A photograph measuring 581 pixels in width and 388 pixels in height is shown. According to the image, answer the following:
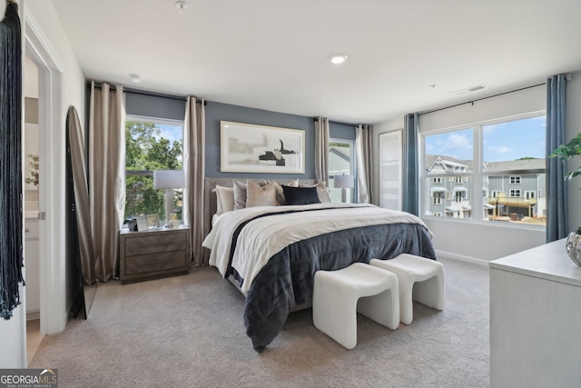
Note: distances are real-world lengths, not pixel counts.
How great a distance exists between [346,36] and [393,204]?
3.70 meters

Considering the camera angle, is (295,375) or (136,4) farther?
(136,4)

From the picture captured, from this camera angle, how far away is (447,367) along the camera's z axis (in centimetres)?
169

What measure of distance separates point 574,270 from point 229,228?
2.42m

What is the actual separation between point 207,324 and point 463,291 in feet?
8.72

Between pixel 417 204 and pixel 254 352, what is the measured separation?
13.0 ft

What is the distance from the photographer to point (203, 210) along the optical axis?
3.84 metres

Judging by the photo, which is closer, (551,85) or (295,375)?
(295,375)

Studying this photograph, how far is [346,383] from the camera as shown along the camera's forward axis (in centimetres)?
155

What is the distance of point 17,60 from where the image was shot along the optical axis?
125 centimetres

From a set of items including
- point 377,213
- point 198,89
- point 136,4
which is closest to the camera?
point 136,4

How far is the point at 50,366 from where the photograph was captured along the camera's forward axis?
5.54 ft

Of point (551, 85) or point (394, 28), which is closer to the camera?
point (394, 28)

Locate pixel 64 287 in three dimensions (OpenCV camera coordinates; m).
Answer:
(-1.86, 0.77, 2.19)

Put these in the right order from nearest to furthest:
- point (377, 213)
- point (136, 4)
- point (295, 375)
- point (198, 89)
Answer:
point (295, 375), point (136, 4), point (377, 213), point (198, 89)

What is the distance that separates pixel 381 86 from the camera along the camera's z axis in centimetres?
352

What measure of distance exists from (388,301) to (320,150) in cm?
335

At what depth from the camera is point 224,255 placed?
2.60m

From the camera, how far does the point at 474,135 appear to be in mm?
4105

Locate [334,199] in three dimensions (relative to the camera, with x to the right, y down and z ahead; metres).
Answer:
(0.92, 0.11, 5.57)

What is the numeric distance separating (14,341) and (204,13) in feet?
7.70

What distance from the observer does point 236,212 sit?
3.06 meters

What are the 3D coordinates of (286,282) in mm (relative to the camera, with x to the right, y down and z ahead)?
(-31, 671, 2027)
